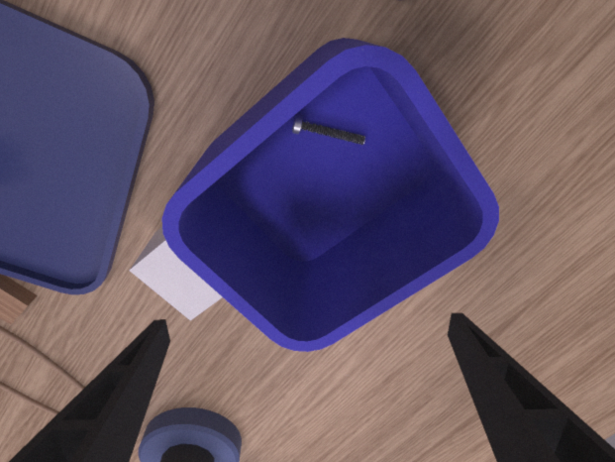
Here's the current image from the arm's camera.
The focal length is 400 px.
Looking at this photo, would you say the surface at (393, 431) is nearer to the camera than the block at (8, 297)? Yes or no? No
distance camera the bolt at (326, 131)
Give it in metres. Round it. About 0.24 metres
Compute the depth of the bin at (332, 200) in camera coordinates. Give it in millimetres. About 266 millimetres
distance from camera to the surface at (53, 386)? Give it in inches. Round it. About 13 inches
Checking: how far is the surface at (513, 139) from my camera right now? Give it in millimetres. About 253 millimetres
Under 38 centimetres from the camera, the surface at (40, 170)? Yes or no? Yes
